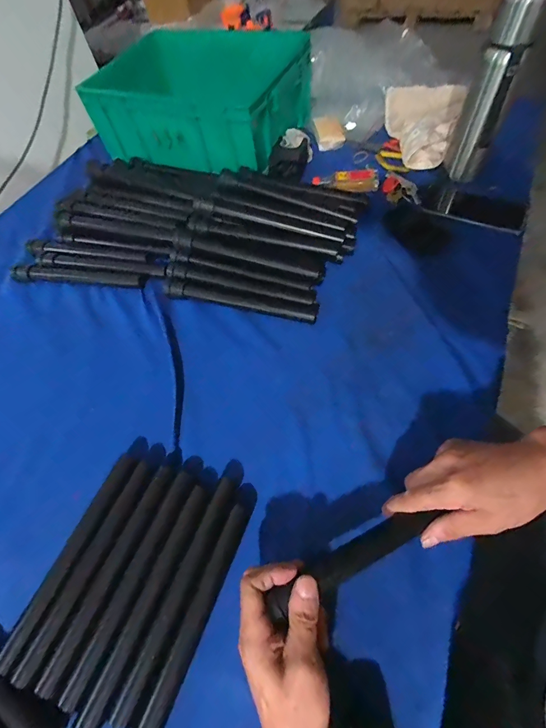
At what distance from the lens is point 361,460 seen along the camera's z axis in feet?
1.307

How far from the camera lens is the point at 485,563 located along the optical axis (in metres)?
0.439

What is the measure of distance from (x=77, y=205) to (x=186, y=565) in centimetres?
65.8

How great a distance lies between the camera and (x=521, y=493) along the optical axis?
0.283 meters

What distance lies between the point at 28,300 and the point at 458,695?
83.3 centimetres

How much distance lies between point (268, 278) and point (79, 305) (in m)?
0.331

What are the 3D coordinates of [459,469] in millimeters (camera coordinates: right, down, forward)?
(164, 93, 299)

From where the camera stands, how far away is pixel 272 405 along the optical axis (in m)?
0.464

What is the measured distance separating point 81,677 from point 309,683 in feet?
0.723

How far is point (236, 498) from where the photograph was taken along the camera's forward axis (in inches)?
15.09

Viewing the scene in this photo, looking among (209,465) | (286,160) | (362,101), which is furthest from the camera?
(362,101)

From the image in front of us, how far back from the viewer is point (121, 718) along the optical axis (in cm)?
30.1

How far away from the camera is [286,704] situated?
247 mm

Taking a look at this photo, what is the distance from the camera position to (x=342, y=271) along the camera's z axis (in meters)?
0.549

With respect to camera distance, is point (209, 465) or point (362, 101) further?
point (362, 101)

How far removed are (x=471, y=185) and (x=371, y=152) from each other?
0.210 m

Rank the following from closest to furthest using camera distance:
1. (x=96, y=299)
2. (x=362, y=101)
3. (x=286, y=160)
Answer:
(x=96, y=299) → (x=286, y=160) → (x=362, y=101)

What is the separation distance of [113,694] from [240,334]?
16.23 inches

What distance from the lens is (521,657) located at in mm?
384

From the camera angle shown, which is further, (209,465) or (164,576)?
(209,465)

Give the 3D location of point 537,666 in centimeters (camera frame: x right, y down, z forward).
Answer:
(29.4, 33.5, 37.6)

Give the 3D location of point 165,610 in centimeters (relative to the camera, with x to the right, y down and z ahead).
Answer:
(-10.8, 24.7, 34.0)

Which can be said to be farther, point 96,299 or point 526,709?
point 96,299
